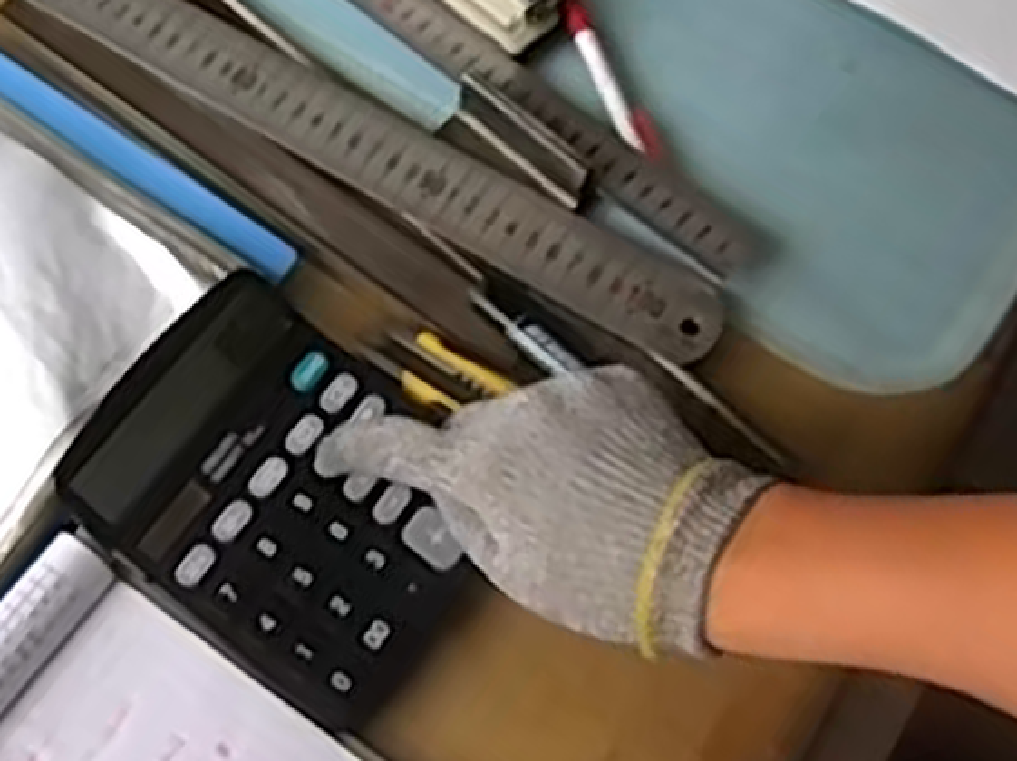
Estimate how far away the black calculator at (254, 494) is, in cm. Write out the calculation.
Opposite edges: (128, 370), (450, 632)
True size ~ 15.5 cm
Size in pixels = sqrt((450 - 128)**2 + (632 - 370)**2) = 415 px
Focal length ~ 1430 px
Distance = focal length * true size / size in pixels = 1430 * 15.5 / 415 = 53.4 cm
